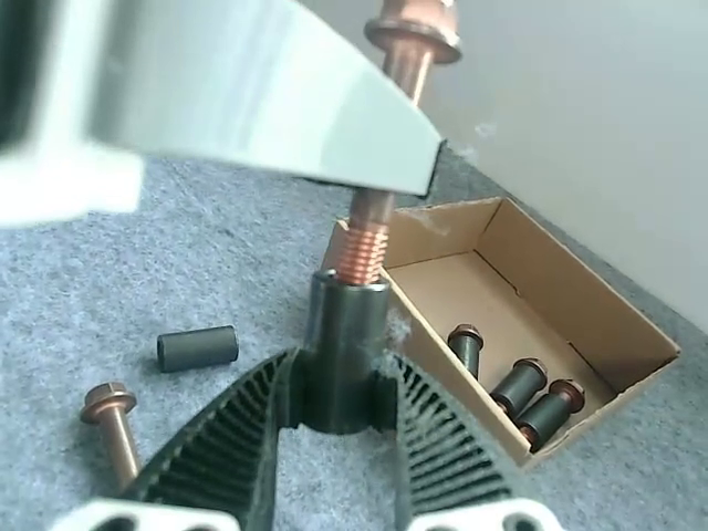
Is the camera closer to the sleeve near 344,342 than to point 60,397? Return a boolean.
True

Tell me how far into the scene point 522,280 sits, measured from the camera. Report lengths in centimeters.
The depth of point 522,280 is 35.9 cm.

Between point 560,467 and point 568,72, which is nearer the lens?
Depth-wise, of point 568,72 and point 560,467, the nearer is point 560,467.

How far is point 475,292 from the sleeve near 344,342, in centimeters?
The distance separating point 475,292 and the sleeve near 344,342 is roughly 25.8 cm.

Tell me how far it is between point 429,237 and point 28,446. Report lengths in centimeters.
Straight-line distance, point 429,237 to point 28,446: 24.6 cm.

